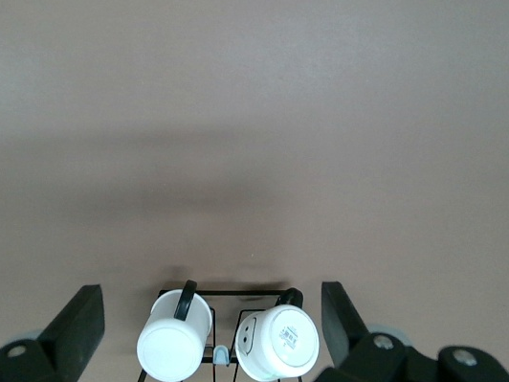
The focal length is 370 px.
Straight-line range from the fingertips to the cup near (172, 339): 35.4 cm.
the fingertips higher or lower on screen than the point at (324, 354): Higher.
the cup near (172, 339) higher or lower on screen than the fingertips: Lower.
